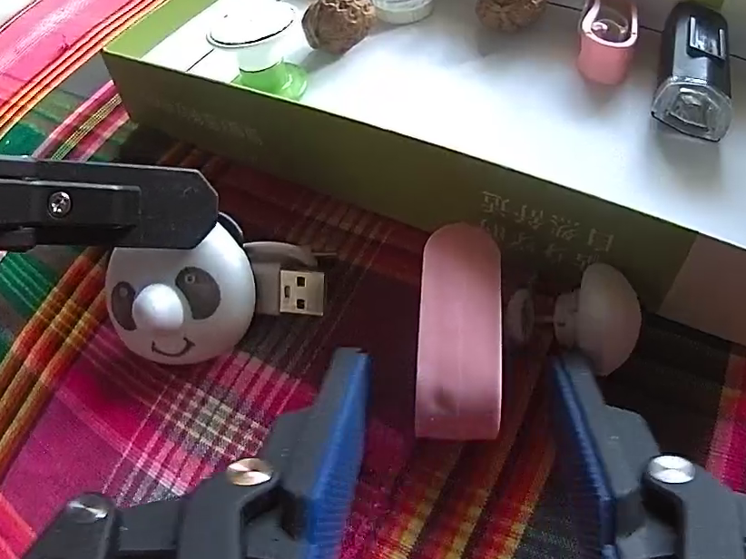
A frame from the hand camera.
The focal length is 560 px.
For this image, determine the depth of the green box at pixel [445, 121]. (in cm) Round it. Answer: Somewhere near 19 centimeters.
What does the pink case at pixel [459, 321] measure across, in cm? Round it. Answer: Close to 2 centimeters.
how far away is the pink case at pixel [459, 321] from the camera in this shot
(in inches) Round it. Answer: Around 5 inches.
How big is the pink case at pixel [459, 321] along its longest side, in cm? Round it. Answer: Estimated 5 centimeters.
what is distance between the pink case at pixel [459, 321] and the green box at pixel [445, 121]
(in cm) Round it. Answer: 9 centimeters
